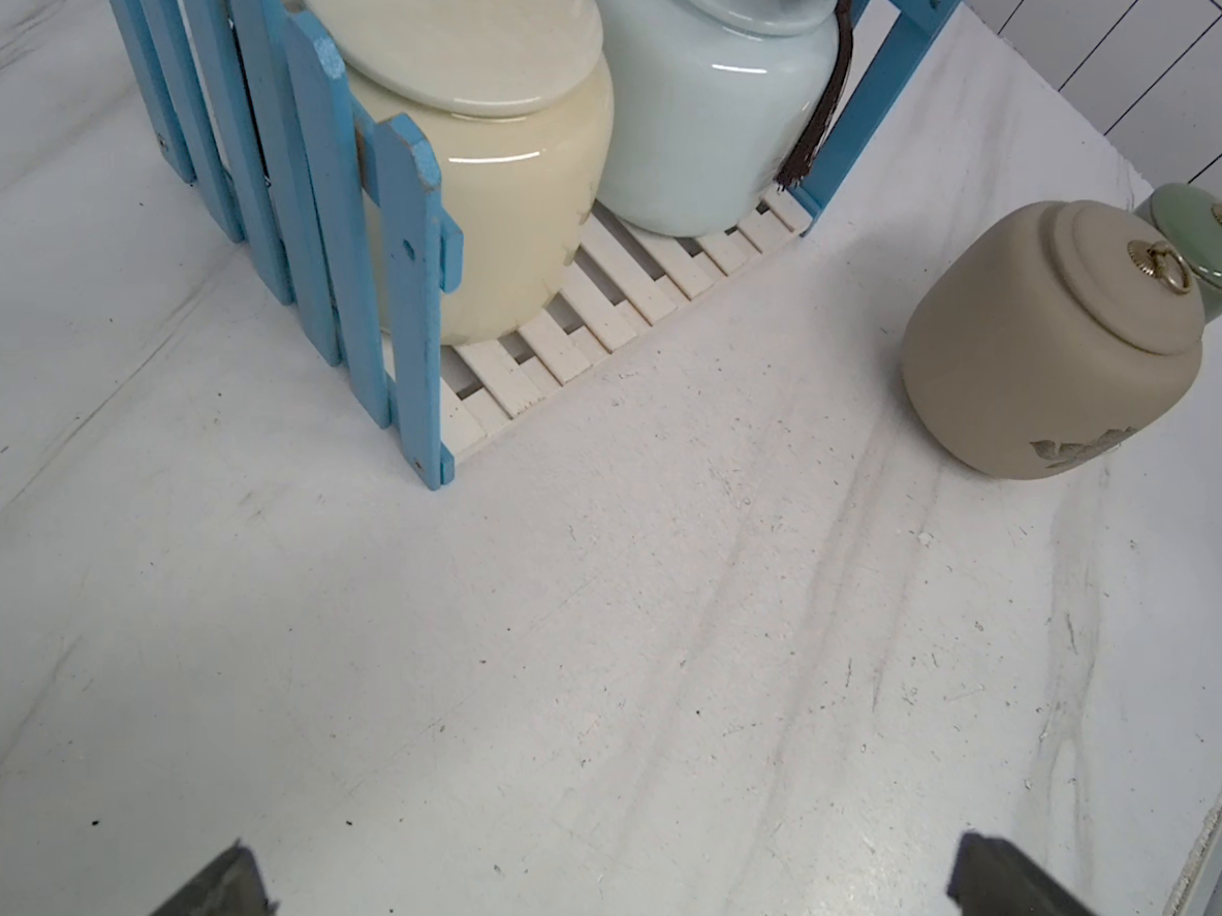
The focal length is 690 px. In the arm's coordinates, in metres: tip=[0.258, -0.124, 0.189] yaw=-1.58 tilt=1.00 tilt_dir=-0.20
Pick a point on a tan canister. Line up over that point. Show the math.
Tan canister: at (1051, 342)
Where the gripper would land: (461, 878)
Gap right in the picture ≈ 0.235 m
Gap up in the picture ≈ 0.198 m
Picture right, in the arm's axes = (cos(yaw), sin(yaw)) = (cos(-1.58), sin(-1.58)) = (-0.009, -1.000)
Picture up, in the arm's axes = (-sin(yaw), cos(yaw)) = (1.000, -0.009)
Move = gap right × picture right + gap up × picture up = 0.235 × (-0.009, -1.000) + 0.198 × (1.000, -0.009) = (0.196, -0.237) m
Goal = tip + move = (0.258, -0.124) + (0.196, -0.237) = (0.454, -0.361) m
Length of the move = √(0.196² + (-0.237)²) = 0.308 m
Already lined up (within 0.02 m)? 0.308 ≥ 0.02, so no
